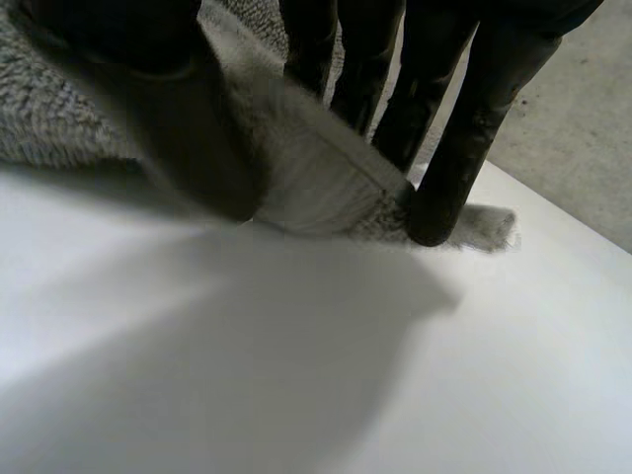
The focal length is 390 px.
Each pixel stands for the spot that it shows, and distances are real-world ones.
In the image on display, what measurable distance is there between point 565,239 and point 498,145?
15.0 centimetres

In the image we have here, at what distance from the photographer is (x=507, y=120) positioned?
471mm

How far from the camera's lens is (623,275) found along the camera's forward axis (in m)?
0.379

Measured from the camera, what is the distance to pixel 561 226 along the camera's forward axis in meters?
0.415

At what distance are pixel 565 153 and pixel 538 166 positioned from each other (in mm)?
30

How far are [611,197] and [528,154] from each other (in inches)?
3.87

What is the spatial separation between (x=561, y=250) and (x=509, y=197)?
0.079m

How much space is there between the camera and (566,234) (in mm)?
403

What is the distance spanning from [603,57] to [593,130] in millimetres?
75

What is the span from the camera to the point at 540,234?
37.9 cm

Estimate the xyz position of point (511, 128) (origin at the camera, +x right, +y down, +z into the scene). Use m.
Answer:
(0.242, -0.128, 0.471)

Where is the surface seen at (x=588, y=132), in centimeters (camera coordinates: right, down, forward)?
(30.7, -11.3, 42.9)

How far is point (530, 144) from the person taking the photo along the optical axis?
0.463 metres

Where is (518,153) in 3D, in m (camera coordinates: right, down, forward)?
(0.252, -0.098, 0.473)

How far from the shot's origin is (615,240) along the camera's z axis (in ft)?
1.435

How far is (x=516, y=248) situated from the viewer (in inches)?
13.13

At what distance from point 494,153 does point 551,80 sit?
0.323ft

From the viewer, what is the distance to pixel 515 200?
421mm
